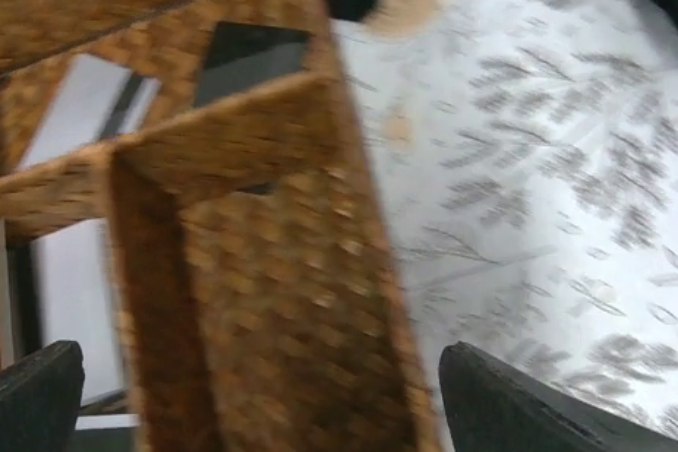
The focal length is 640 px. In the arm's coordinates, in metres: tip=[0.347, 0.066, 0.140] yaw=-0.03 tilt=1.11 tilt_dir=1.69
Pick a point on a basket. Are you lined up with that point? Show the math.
Basket: at (267, 290)
Spot straight below the gripper: (349, 386)
Offset right in the image ≈ -0.036 m
Offset up in the image ≈ 0.044 m
Image right, in the arm's axes = (cos(yaw), sin(yaw)) = (cos(-0.03), sin(-0.03)) = (1.000, -0.030)
Image up, in the arm's axes = (-sin(yaw), cos(yaw)) = (0.030, 1.000)
Move = offset right × image right + offset up × image up = -0.036 × (1.000, -0.030) + 0.044 × (0.030, 1.000) = (-0.035, 0.045) m
New position = tip + move = (0.347, 0.066) + (-0.035, 0.045) = (0.312, 0.111) m
Distance to move = √((-0.035)² + 0.045²) = 0.057 m
Lined up (within 0.02 m)? 0.057 ≥ 0.02, so no
